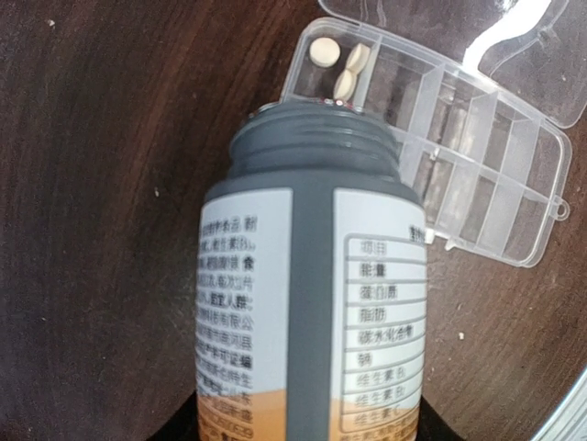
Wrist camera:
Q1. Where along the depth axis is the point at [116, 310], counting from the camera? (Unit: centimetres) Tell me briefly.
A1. The point at [116, 310] sits 13.2cm from the camera.

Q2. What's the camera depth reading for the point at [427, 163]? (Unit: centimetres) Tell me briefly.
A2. The depth at the point at [427, 163] is 11.9cm.

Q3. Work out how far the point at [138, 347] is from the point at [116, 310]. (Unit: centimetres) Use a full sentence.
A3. The straight-line distance between the point at [138, 347] and the point at [116, 310] is 2.3cm.

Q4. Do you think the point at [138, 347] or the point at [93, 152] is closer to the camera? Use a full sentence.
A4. Of the two, the point at [138, 347] and the point at [93, 152], the one nearest the camera is the point at [93, 152].

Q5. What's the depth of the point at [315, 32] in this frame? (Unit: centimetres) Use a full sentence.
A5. The distance from the camera to the point at [315, 32] is 10.7cm.

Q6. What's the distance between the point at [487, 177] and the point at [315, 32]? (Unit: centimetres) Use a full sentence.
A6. The segment joining the point at [487, 177] and the point at [315, 32] has a length of 9.7cm.

